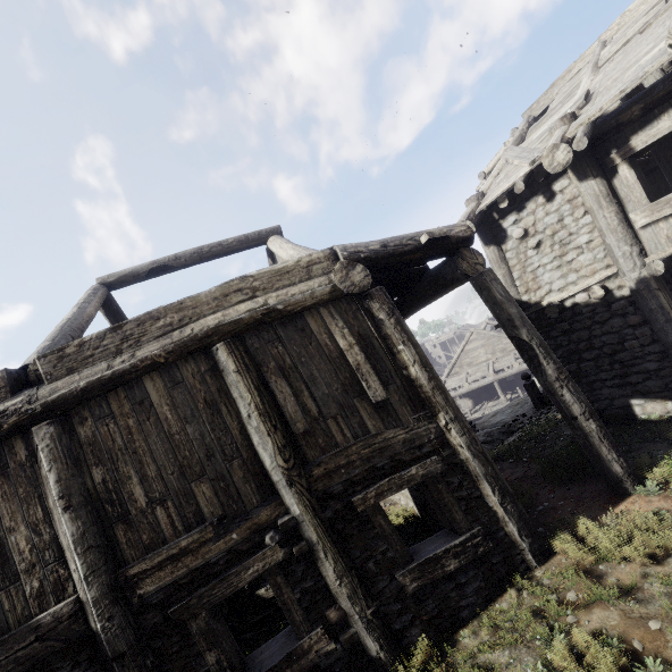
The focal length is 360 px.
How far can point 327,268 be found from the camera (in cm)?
565

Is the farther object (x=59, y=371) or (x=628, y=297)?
(x=628, y=297)

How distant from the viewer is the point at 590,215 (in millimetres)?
7653

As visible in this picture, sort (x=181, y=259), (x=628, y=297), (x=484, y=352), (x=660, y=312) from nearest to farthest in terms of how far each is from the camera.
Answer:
(x=660, y=312), (x=628, y=297), (x=181, y=259), (x=484, y=352)

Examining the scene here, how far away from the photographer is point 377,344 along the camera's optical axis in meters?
5.53

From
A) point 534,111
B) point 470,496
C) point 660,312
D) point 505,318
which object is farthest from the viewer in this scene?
point 534,111

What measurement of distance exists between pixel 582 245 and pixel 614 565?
6.29m

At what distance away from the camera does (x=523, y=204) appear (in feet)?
28.9

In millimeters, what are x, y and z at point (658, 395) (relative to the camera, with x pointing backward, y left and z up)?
(-7506, -6727, -1246)

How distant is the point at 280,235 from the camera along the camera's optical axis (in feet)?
34.2

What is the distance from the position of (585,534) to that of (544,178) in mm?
7036

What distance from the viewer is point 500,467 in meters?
8.76

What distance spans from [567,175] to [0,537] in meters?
11.2

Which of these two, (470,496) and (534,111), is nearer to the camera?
(470,496)

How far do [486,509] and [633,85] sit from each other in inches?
290

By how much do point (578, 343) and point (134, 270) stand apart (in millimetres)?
11308

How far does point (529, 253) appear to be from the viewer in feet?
29.5

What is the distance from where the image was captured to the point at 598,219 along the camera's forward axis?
7.49 m

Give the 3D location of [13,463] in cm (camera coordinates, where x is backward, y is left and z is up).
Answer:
(-440, 393, -155)

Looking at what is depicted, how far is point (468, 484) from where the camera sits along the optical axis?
17.2 ft

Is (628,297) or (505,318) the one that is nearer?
(505,318)

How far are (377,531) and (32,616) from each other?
409 centimetres

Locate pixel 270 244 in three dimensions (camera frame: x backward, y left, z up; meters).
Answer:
(-9.81, 1.76, 2.44)
